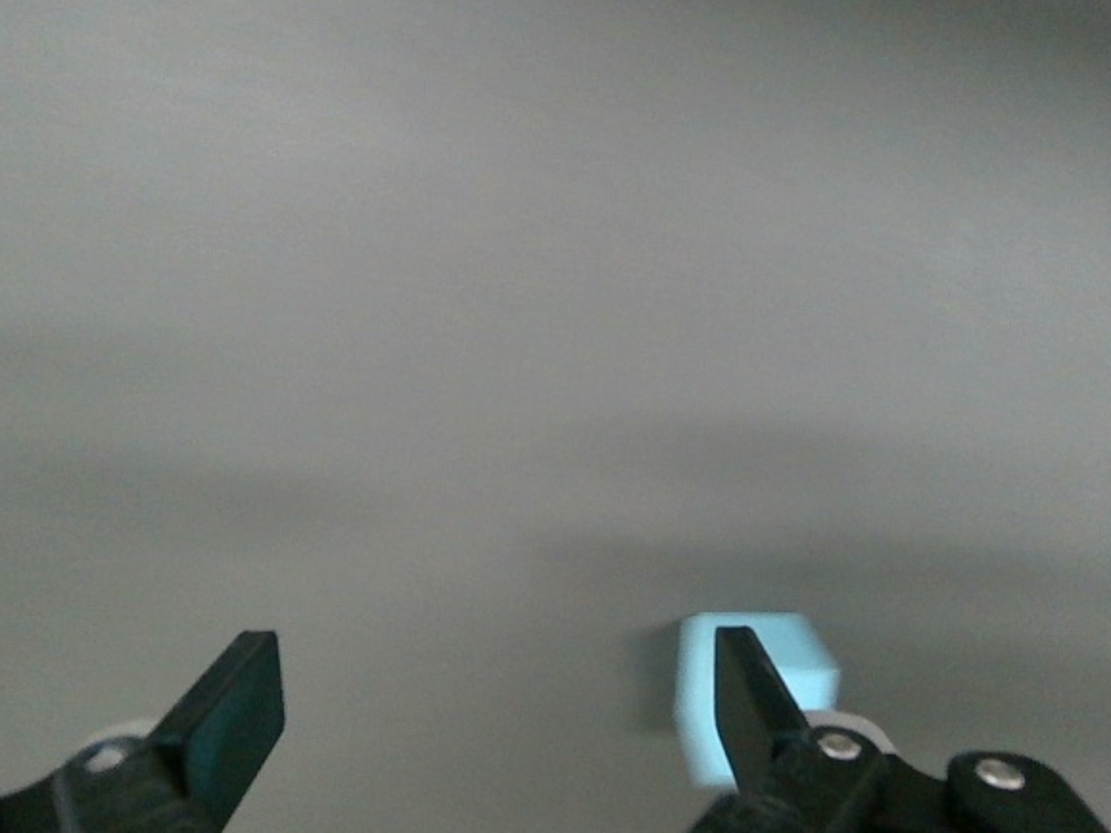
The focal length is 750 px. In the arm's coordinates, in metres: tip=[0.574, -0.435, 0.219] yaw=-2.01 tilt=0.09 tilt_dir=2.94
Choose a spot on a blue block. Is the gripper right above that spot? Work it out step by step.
Blue block: at (791, 642)
Going straight down, the gripper lands at: (518, 438)
Offset right in the image ≈ 0.144 m
Offset up in the image ≈ -0.112 m
Image right, in the arm's axes = (cos(yaw), sin(yaw)) = (cos(-2.01), sin(-2.01)) = (-0.425, -0.905)
Image up, in the arm's axes = (-sin(yaw), cos(yaw)) = (0.905, -0.425)
Move = offset right * image right + offset up * image up = 0.144 * (-0.425, -0.905) + (-0.112) * (0.905, -0.425) = (-0.163, -0.083) m
Target = tip + move = (0.574, -0.435) + (-0.163, -0.083) = (0.411, -0.518) m
Length of the move = sqrt((-0.163)^2 + (-0.083)^2) = 0.183 m
Lined up (within 0.02 m)? 0.183 >= 0.02, so no
